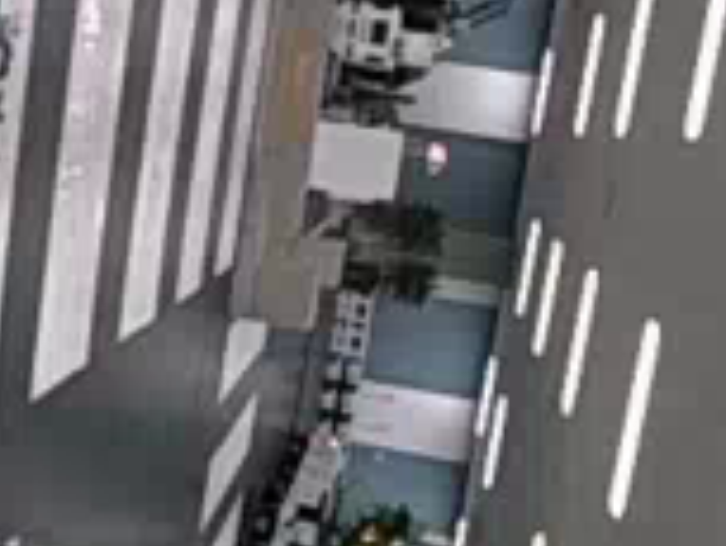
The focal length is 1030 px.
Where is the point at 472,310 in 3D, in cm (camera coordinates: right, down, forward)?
(157.1, 54.9, 1541.7)

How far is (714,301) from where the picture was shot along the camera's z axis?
5.476m

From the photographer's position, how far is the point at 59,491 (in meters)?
3.682

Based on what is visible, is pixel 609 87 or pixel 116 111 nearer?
pixel 116 111

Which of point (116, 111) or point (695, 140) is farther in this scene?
point (695, 140)

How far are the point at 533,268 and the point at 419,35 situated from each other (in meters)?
3.685

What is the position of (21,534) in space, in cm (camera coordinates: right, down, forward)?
(-114.4, 87.1, 336.8)

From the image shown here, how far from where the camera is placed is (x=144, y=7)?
146.28 inches

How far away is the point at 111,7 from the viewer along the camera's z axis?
335.9 cm

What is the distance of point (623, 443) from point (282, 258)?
255.8 cm

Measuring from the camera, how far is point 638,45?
8.453m

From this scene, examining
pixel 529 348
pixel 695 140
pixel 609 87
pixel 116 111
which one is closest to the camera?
pixel 116 111

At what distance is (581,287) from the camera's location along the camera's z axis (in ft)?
30.584

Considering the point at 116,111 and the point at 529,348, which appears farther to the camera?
the point at 529,348

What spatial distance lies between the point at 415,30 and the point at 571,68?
3.201 metres

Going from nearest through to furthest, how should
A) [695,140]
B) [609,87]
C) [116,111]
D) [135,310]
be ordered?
[116,111] < [135,310] < [695,140] < [609,87]

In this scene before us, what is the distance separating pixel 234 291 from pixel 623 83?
4.095 meters

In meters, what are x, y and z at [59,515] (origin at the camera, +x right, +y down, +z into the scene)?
(-1.123, 0.892, 3.732)

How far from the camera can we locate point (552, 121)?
13.352 meters

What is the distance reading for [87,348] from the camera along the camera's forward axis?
3.735m

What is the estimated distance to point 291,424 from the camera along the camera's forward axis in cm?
1280.2

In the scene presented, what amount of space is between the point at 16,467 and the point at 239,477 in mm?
5348

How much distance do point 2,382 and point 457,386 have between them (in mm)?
12891
